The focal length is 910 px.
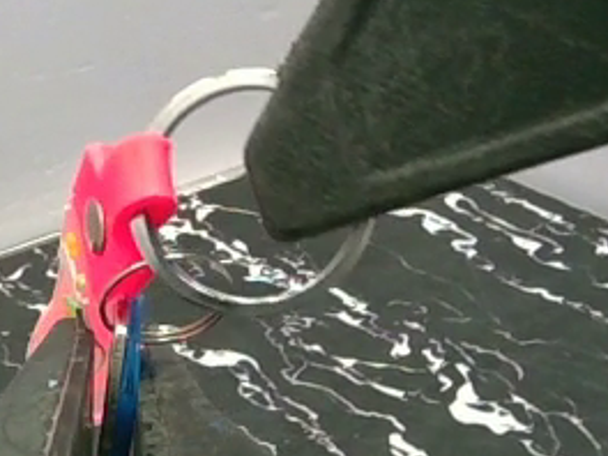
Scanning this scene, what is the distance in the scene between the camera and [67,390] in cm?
10.5

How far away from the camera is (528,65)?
0.098m

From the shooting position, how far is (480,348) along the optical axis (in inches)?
21.25

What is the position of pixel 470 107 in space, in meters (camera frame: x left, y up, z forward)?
(-0.017, 0.013, 0.100)

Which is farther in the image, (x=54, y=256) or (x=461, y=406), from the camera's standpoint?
(x=54, y=256)

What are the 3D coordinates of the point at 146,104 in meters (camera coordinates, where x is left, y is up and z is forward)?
(0.118, 0.092, 0.671)

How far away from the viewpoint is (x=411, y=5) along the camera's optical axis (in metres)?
0.100

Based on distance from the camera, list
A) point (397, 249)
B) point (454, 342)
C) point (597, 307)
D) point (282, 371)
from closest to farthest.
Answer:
point (282, 371)
point (454, 342)
point (597, 307)
point (397, 249)

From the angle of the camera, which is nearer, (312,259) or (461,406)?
(461,406)

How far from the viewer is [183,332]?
49.1 cm

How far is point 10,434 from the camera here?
0.090 m

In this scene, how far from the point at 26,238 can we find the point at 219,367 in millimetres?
198

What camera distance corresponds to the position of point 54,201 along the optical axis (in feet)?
2.097

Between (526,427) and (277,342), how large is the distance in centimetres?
13.9

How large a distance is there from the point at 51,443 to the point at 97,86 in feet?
1.882

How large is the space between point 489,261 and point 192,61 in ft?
0.851

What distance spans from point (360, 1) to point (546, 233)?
0.585m

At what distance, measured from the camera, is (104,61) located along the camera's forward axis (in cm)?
63.3

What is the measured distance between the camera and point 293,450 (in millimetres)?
452

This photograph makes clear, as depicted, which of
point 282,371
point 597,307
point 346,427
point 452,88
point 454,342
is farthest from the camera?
point 597,307

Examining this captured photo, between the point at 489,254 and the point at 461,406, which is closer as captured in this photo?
the point at 461,406

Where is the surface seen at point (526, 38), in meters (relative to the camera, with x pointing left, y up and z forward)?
(-0.022, 0.019, 0.098)

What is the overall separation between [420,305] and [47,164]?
0.273 m
